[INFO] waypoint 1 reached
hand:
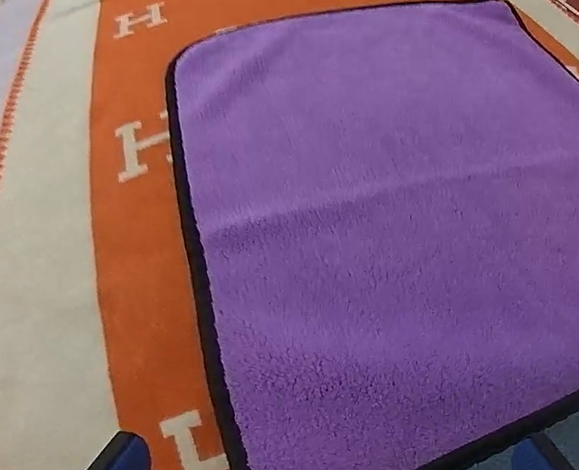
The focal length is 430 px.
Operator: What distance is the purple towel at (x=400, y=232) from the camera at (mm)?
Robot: 187
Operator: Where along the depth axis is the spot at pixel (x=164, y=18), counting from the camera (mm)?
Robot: 325
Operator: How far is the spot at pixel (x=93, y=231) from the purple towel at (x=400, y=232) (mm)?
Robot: 148
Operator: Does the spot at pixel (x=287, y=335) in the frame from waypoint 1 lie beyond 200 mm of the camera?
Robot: nope
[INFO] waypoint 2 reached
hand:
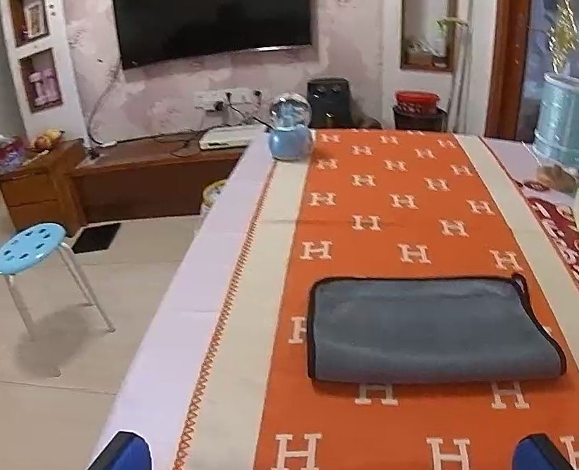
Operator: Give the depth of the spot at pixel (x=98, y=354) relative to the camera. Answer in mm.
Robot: 1556
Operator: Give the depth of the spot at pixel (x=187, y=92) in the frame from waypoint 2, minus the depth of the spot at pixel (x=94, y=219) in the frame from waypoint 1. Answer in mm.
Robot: 2209
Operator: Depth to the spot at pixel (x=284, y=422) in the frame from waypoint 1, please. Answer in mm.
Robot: 144
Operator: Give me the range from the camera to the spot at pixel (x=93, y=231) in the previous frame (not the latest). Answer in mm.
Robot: 203
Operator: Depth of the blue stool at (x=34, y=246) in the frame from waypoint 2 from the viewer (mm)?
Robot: 1378
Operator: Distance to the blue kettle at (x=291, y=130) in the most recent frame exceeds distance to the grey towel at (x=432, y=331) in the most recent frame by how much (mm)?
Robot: 485
